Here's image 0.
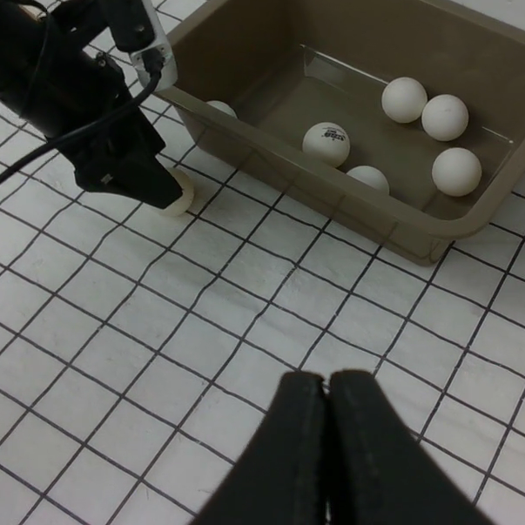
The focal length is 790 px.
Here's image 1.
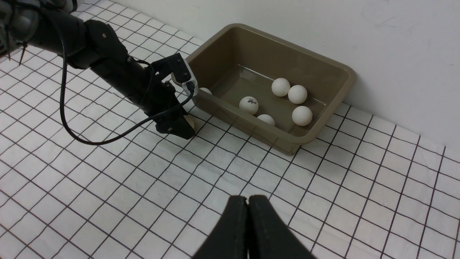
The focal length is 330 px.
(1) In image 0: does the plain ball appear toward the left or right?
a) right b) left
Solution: a) right
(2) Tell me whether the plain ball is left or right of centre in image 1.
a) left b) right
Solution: b) right
